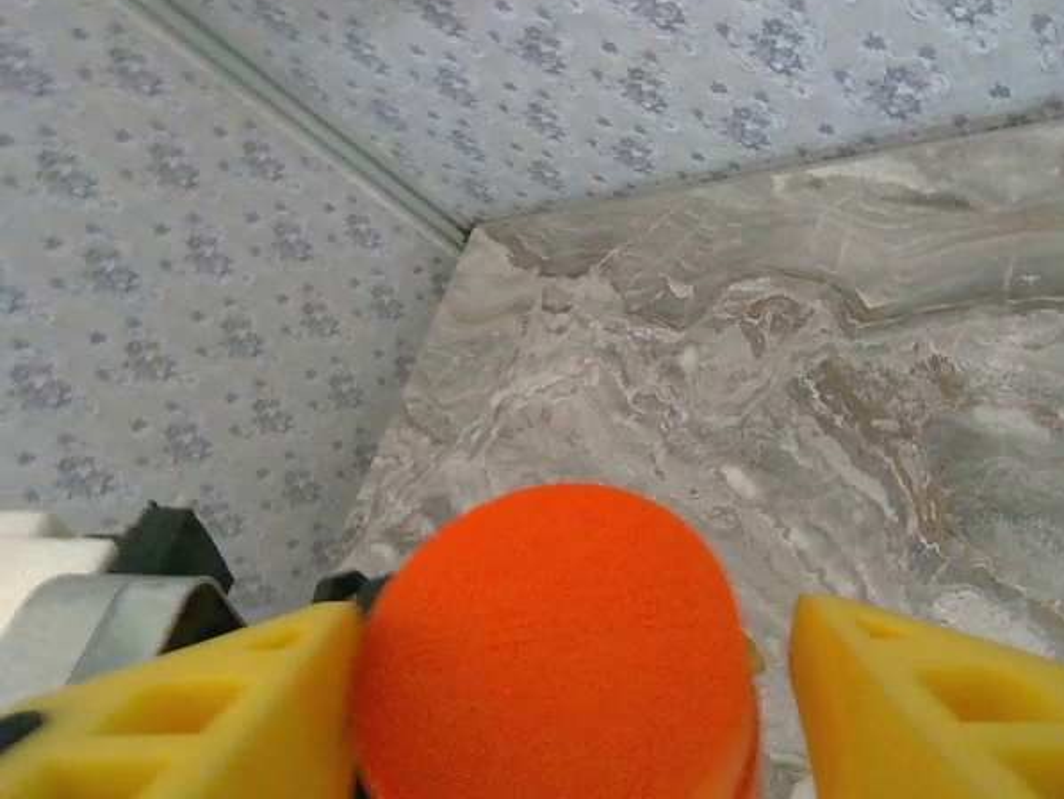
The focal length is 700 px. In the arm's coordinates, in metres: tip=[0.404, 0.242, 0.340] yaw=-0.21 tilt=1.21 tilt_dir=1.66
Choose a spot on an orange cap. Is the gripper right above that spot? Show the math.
Orange cap: pixel (553, 651)
Spot straight below the gripper: (580, 635)
Error right in the picture ~ 0.003 m
Error up in the picture ~ -0.004 m
Picture right, in the arm's axes = (cos(yaw), sin(yaw)) = (cos(-0.21), sin(-0.21)) = (0.978, -0.208)
Picture up, in the arm's axes = (-sin(yaw), cos(yaw)) = (0.208, 0.978)
Move = error right * picture right + error up * picture up = 0.003 * (0.978, -0.208) + (-0.004) * (0.208, 0.978) = (0.002, -0.005) m
New position = tip + move = (0.404, 0.242) + (0.002, -0.005) = (0.406, 0.237) m
Length of the move = sqrt(0.002**2 + (-0.005)**2) = 0.005 m
Lined up (within 0.02 m)? 0.005 < 0.02, so yes
